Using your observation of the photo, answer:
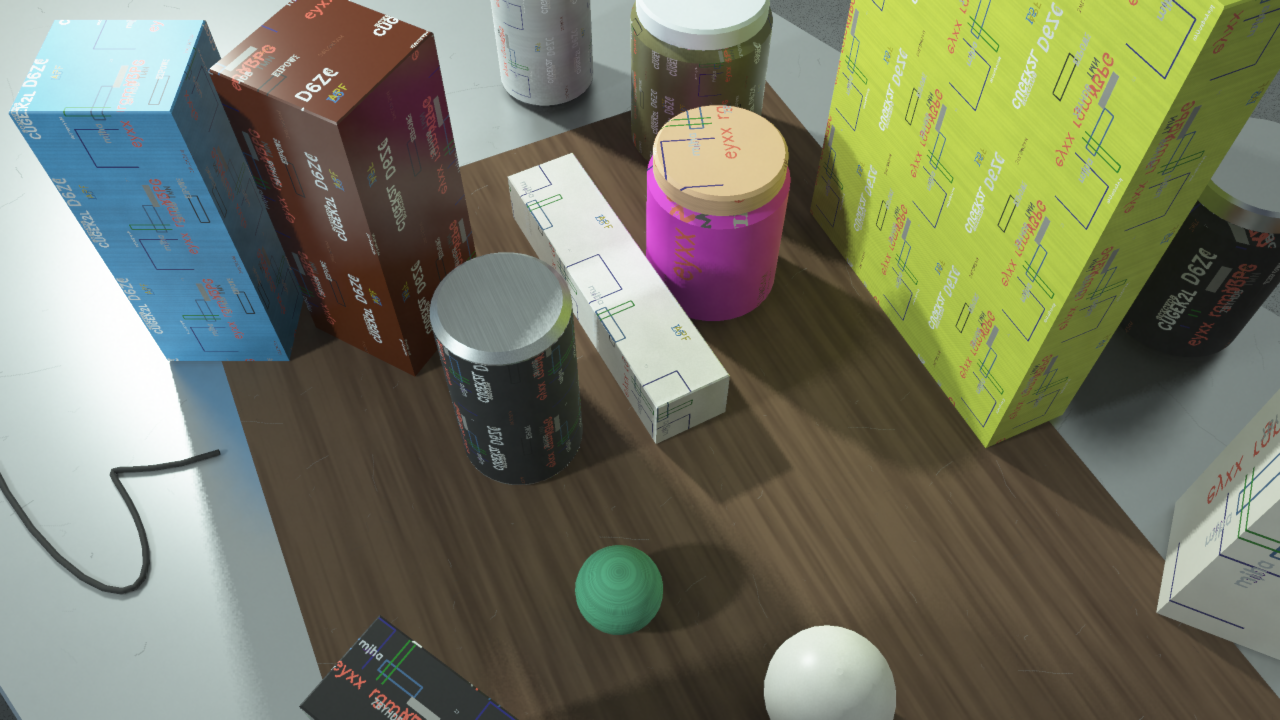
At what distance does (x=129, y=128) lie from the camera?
18.31 inches

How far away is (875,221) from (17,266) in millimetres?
527

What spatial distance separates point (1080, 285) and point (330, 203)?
34.9 cm

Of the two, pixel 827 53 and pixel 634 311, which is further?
pixel 827 53

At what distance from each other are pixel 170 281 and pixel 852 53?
0.383 m

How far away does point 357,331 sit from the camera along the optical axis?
1.970 ft

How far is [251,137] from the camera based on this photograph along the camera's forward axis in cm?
49.4

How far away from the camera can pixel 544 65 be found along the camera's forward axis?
2.311 ft

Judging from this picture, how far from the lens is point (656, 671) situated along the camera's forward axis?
20.07 inches

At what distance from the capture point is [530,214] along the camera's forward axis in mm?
633

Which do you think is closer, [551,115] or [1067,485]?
[1067,485]

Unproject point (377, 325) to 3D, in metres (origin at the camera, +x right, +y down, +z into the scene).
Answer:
(-0.145, -0.019, 0.580)

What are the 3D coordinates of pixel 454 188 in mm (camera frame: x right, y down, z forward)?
(-99, -91, 559)

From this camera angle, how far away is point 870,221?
612mm

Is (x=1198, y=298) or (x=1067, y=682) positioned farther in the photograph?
(x=1198, y=298)

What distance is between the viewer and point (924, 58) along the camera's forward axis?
50.7 centimetres

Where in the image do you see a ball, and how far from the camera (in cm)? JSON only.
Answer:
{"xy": [829, 678], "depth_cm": 44.9}

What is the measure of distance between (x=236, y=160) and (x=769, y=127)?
28.0cm
